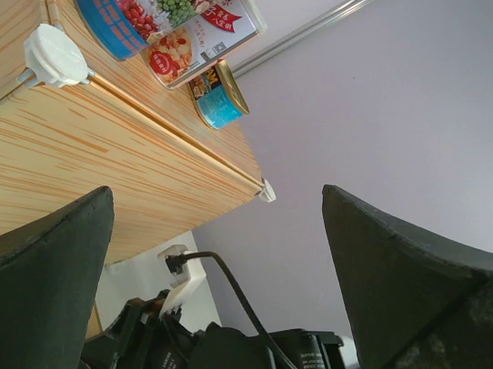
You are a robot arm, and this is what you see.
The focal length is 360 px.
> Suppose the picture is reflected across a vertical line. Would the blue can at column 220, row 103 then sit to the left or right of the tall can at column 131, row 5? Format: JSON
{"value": "left"}
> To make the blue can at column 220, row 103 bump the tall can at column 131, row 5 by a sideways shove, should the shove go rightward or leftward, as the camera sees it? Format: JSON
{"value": "leftward"}
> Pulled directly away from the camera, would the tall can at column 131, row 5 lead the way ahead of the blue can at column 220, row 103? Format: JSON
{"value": "no"}
